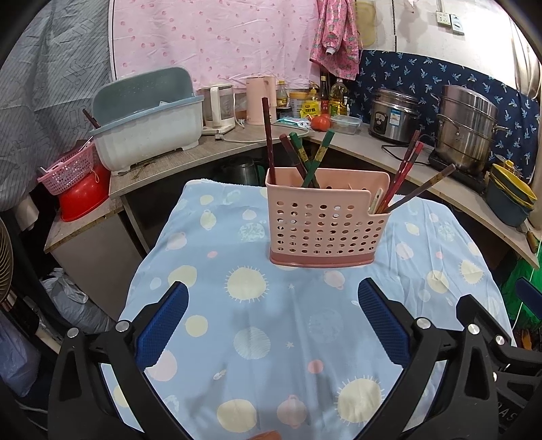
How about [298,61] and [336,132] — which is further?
[298,61]

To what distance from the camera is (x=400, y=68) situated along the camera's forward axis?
0.767 meters

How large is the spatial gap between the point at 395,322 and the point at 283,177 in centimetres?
27.2

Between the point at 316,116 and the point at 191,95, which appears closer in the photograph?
the point at 191,95

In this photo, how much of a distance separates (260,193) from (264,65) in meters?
0.874

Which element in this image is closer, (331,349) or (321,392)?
(321,392)

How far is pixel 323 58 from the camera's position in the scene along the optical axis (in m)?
0.935

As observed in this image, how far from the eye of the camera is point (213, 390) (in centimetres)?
17.9

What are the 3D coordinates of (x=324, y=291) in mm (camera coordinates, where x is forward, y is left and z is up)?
(297, -81, -108)

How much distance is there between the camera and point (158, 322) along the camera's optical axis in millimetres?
67

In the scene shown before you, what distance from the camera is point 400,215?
0.423 meters

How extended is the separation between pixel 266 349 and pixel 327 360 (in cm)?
8.0

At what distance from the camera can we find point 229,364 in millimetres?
211

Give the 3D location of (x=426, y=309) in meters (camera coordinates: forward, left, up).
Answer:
(0.240, -0.247, -0.142)

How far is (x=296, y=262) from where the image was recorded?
33.8 centimetres

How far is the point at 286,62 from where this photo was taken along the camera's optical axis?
980 mm

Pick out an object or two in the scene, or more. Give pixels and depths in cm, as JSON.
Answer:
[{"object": "chopsticks", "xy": [305, 160], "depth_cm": 23.2}, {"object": "holder", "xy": [321, 223], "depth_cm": 28.7}]

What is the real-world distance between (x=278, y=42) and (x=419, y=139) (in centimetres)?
99.9
